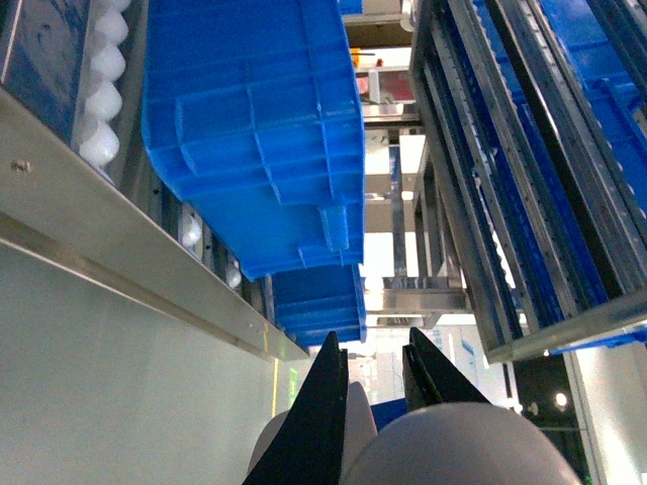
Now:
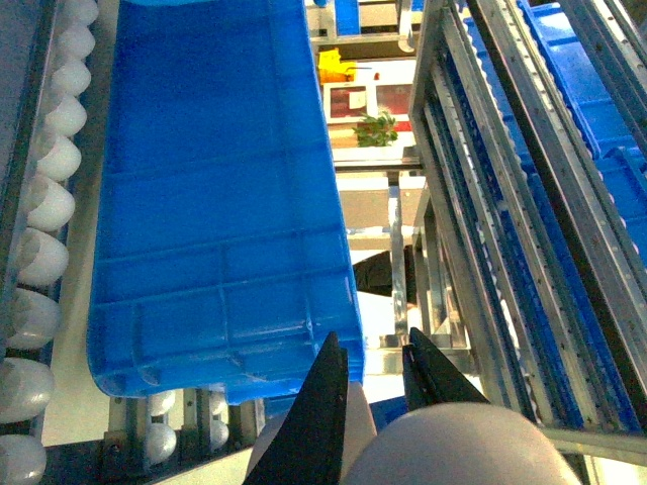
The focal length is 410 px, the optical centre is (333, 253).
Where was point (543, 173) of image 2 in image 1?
[532, 102]
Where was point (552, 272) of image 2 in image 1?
[540, 198]
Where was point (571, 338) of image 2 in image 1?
[557, 254]
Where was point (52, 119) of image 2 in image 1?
out of view
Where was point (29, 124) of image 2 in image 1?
out of view
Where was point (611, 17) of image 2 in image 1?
out of view
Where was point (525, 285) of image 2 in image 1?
[516, 218]
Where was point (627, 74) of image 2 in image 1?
out of view
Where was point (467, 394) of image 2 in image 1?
on the gripper
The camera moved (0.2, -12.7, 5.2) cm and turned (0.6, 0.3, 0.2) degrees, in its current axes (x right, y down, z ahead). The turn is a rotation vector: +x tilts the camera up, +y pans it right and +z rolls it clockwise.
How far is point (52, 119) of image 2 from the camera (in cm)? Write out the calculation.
In image 1: out of view, so can't triangulate
Depth: about 26.4 cm
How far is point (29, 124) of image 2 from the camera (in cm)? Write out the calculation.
In image 1: out of view, so can't triangulate
Depth: about 24.3 cm
